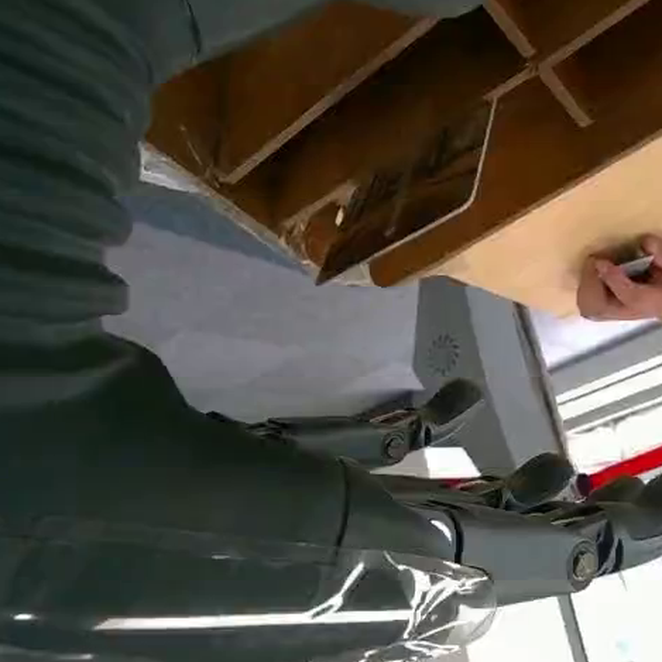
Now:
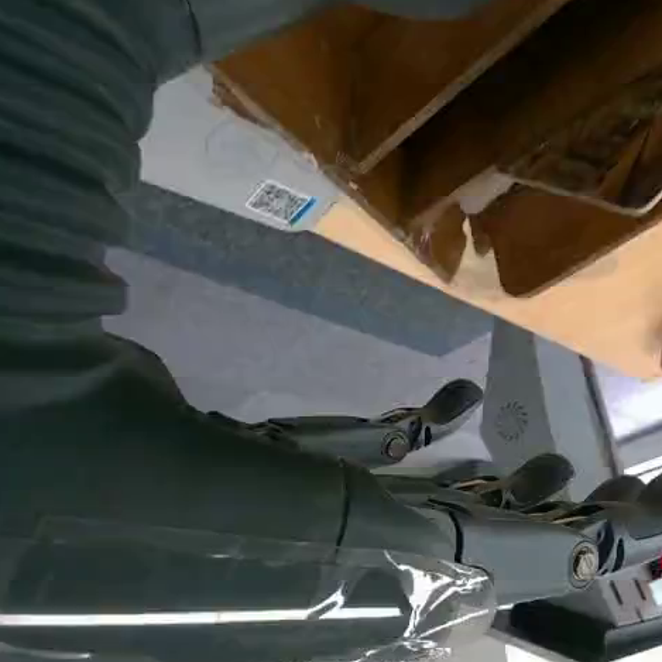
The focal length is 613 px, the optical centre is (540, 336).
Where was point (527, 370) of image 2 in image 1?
[457, 305]
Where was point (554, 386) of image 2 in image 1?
[484, 319]
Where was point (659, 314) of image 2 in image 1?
[573, 255]
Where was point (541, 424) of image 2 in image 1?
[473, 358]
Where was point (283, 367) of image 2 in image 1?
[206, 306]
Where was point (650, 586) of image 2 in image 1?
hidden
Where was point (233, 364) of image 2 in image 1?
[151, 304]
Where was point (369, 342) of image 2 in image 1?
[296, 278]
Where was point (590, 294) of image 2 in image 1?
[502, 241]
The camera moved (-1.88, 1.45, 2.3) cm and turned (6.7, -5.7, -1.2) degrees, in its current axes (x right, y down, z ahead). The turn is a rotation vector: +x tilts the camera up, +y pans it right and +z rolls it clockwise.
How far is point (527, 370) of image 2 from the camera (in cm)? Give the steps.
In image 1: (457, 305)
Lens distortion: small
With the camera's turn undone = (457, 305) rotated by (-6.7, 5.7, 1.2) degrees = (518, 376)
Shift in x = 518 - 527 = -9 px, too small to triangulate
Depth ≈ 143.0 cm
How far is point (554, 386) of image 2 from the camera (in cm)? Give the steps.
In image 1: (484, 319)
Lens distortion: small
With the camera's turn undone = (484, 319) rotated by (-6.7, 5.7, 1.2) degrees = (545, 390)
Shift in x = 545 - 554 = -9 px, too small to triangulate
Depth ≈ 143.4 cm
